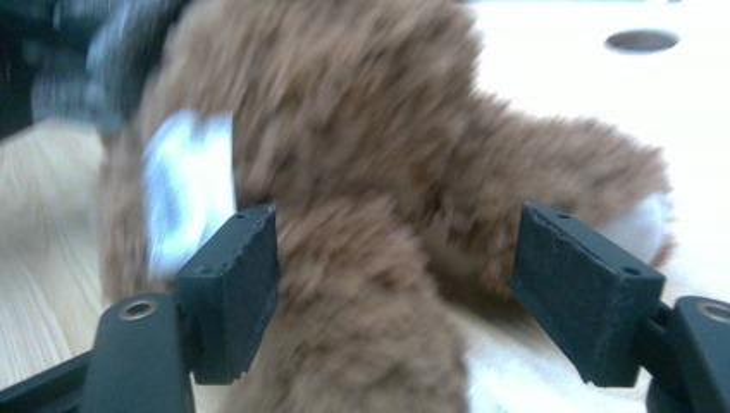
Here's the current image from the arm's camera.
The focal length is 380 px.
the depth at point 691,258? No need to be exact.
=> 16 centimetres
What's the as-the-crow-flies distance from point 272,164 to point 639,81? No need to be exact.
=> 27 centimetres
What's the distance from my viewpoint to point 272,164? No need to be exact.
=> 13 centimetres
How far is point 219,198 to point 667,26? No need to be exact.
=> 39 centimetres
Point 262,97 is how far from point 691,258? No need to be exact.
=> 19 centimetres
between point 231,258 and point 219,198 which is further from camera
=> point 219,198
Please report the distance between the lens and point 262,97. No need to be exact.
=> 13 centimetres
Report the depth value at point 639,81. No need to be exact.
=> 26 centimetres
